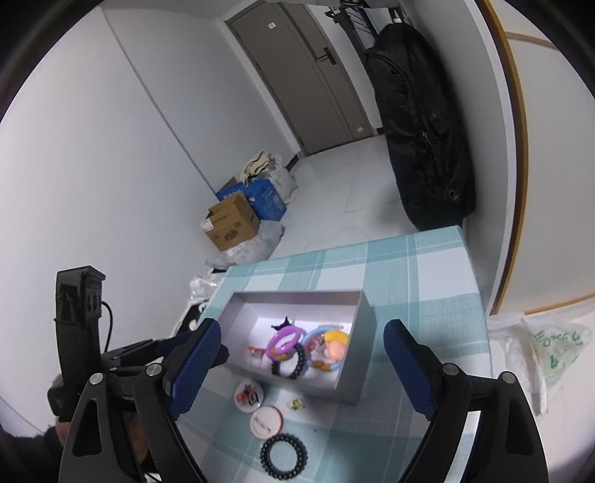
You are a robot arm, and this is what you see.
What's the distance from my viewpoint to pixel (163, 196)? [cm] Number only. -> 105.7
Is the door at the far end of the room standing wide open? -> No, it's closed.
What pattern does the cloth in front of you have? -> It has a plaid pattern of pale blue-green and white.
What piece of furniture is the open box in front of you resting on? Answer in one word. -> Table
